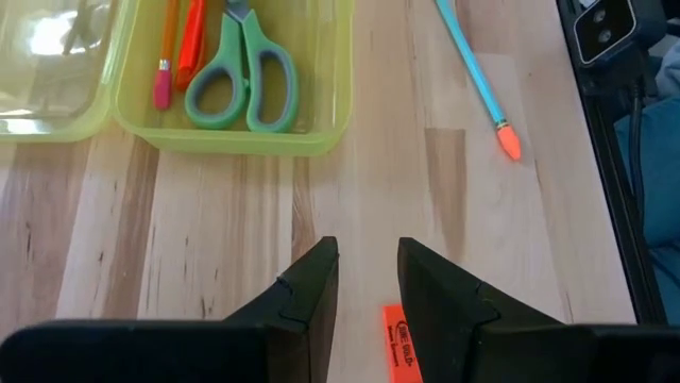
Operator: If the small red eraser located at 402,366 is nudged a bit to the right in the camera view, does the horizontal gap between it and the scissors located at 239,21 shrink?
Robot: No.
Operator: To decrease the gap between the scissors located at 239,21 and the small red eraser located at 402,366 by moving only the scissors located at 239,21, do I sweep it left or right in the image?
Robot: Right.
